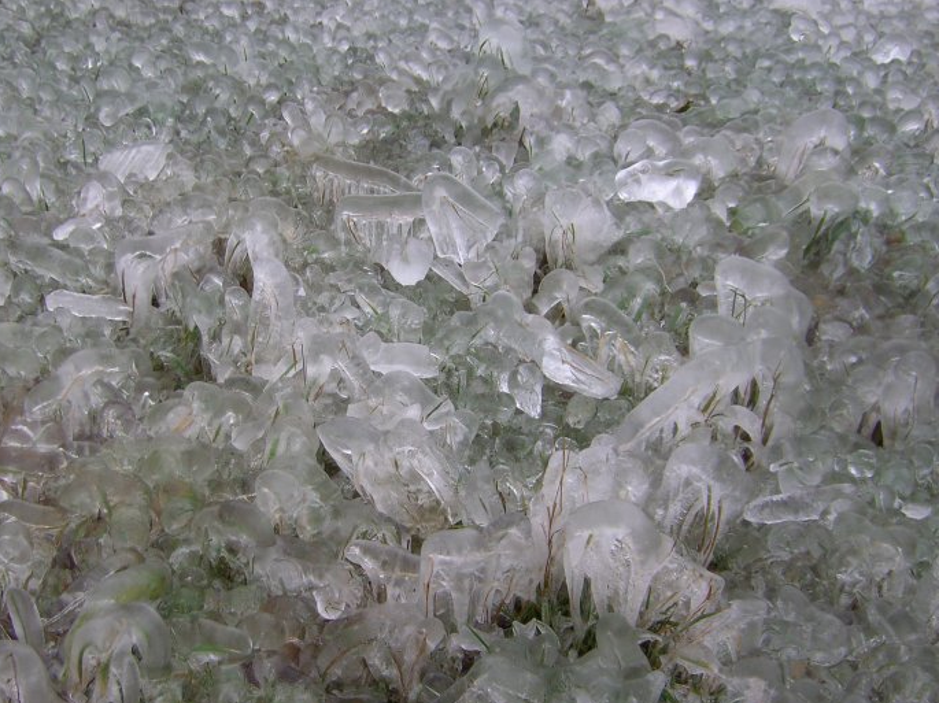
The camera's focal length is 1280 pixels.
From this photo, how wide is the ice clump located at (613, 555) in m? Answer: About 0.061 m, judging by the image.
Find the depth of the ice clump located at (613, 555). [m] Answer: The ice clump located at (613, 555) sits about 0.723 m away.
